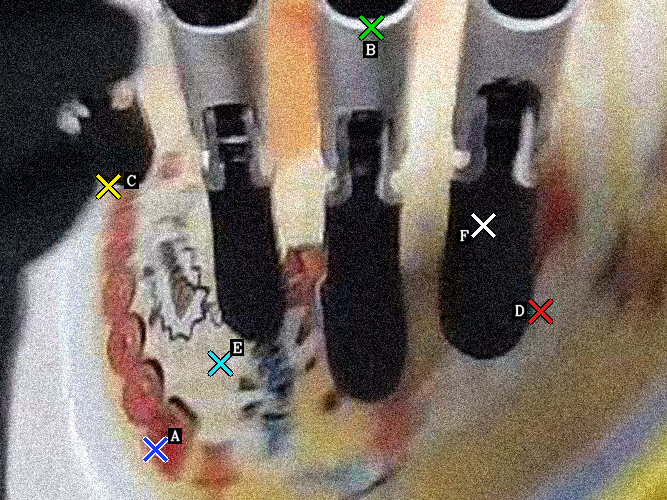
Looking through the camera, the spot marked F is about 13.4 cm away.
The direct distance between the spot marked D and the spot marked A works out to 8.9 cm.
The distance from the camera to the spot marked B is 11.5 cm.
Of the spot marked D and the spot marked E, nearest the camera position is the spot marked D.
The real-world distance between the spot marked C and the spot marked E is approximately 5.5 cm.
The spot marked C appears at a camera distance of 20.7 cm.
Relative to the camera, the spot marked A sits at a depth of 18.0 cm.
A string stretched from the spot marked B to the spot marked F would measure 3.8 cm.
